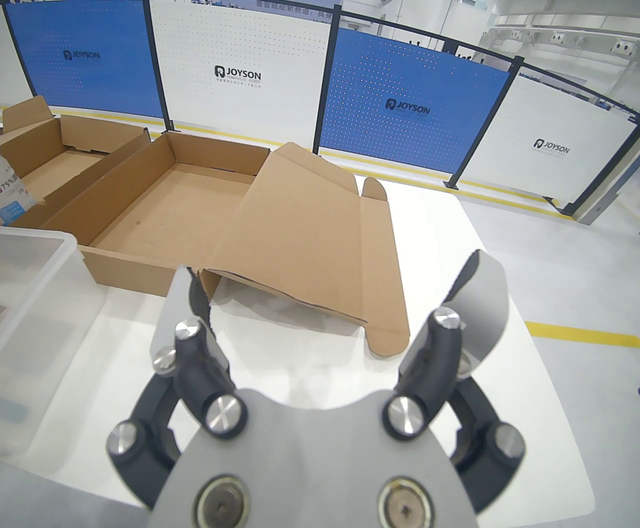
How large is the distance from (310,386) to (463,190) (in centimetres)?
277.8

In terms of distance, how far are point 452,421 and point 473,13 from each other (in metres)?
3.546

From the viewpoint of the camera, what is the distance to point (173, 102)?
2.199m

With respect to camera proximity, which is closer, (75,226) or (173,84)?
(75,226)

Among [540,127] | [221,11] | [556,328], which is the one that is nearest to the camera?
[556,328]

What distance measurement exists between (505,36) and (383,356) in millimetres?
3797

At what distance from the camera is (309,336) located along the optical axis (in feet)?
0.965

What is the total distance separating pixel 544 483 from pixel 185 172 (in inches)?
27.79

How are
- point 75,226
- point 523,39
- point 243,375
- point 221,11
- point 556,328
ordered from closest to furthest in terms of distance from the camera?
point 243,375 → point 75,226 → point 556,328 → point 221,11 → point 523,39

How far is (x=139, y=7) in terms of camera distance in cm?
166.2

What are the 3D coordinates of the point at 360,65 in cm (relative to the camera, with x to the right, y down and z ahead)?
(34.0, -153.8, 188.8)

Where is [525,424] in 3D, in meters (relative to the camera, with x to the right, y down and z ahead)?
(0.240, 0.198, 0.257)

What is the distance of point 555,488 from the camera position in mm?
214

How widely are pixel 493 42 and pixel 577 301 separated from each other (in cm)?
278.9

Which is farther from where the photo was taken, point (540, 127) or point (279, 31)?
point (540, 127)

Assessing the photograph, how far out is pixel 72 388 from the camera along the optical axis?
214 millimetres

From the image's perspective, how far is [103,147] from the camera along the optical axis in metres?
0.468

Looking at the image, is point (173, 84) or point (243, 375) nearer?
point (243, 375)

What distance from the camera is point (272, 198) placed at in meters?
0.375

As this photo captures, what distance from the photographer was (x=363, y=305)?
32.9cm

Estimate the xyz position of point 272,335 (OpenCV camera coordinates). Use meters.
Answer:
(-0.056, 0.098, 0.287)

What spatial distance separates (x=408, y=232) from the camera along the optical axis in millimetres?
466

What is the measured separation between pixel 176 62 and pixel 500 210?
3.275 m
